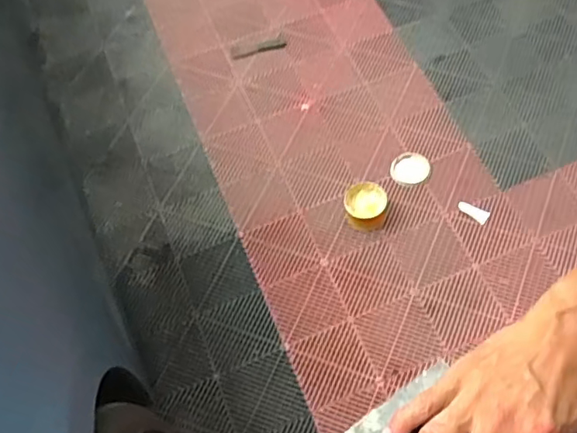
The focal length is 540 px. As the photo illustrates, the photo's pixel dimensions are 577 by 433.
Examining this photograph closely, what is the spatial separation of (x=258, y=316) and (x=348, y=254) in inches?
12.74

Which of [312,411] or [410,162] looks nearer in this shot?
[312,411]

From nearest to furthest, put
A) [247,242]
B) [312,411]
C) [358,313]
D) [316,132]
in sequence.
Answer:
[312,411] → [358,313] → [247,242] → [316,132]

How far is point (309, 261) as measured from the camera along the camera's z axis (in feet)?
5.356

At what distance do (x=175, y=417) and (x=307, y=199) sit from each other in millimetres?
777

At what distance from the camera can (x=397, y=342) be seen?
143.7cm

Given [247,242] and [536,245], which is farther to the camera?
[247,242]

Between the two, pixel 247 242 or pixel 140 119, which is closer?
pixel 247 242

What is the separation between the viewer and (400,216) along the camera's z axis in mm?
1669

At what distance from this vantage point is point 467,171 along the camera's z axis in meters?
1.725

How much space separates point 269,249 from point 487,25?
1.208 metres

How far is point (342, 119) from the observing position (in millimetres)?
1947

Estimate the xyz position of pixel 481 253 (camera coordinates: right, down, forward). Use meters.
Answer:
(0.580, 0.108, 1.557)

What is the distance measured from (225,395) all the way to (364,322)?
0.430m

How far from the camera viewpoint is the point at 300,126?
6.520ft

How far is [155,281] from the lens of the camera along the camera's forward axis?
169.5cm

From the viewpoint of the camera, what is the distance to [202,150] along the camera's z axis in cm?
199.5

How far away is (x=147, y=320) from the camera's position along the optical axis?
1.591 m

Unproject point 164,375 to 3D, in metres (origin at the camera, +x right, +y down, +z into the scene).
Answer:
(-0.335, 0.438, 1.488)

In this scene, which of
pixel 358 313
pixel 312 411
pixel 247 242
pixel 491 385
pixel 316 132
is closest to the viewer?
pixel 491 385

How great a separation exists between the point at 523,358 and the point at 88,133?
2.046 metres

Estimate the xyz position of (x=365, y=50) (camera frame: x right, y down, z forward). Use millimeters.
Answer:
(304, -616, 2139)

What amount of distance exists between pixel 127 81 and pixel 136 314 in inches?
42.39
